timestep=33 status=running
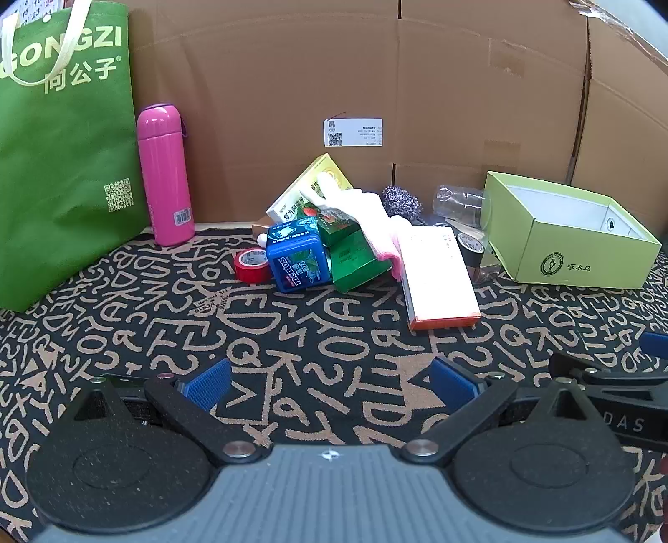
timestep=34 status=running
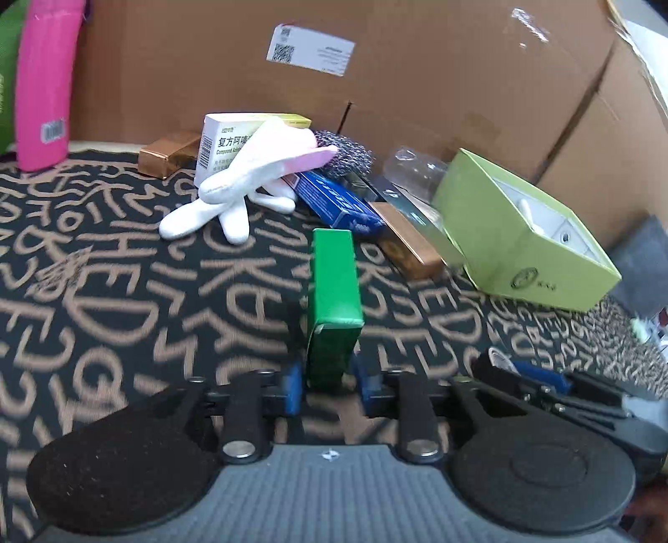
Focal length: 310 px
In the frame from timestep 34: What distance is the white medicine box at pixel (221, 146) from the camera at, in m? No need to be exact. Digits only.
0.22
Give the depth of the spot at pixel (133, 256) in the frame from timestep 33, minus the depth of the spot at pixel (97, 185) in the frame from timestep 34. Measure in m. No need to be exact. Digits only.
0.17
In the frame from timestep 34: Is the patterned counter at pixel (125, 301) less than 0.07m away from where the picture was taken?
no
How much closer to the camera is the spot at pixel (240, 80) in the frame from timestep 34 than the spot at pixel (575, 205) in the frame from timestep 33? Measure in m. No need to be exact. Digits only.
0.15
